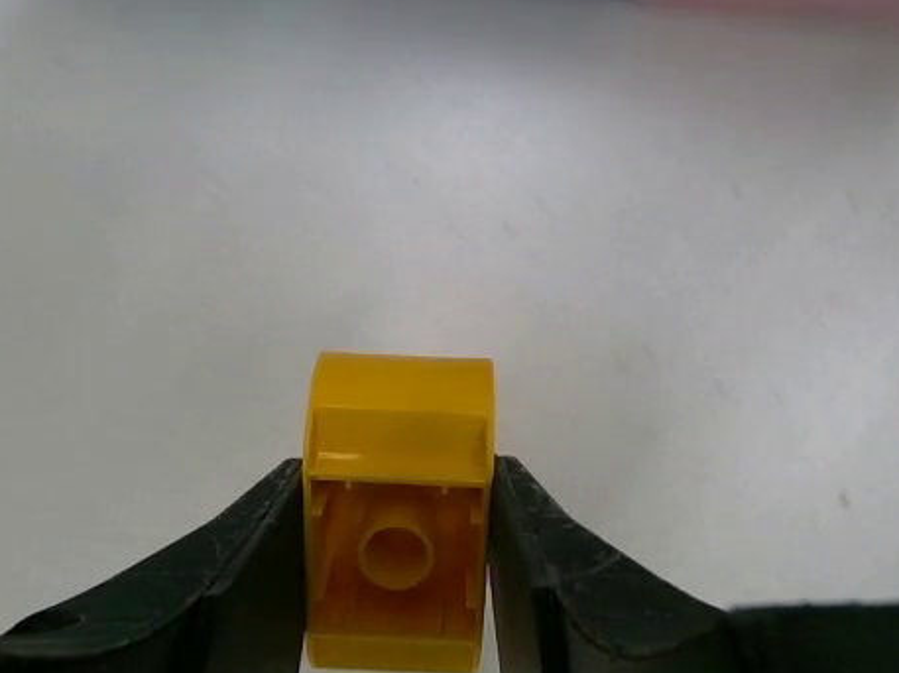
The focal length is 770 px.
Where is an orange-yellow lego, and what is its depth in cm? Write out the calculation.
Location: (402, 428)
Endpoints: (389, 668), (403, 357)
Size in the image = √((403 - 389)² + (668 - 357)²) = 311 px
True size ≈ 5.5 cm
Depth = focal length × true size / size in the image = 770 × 5.5 / 311 = 13.6 cm
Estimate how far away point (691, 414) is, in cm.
19.7
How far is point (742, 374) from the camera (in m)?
0.195
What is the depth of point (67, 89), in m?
0.199
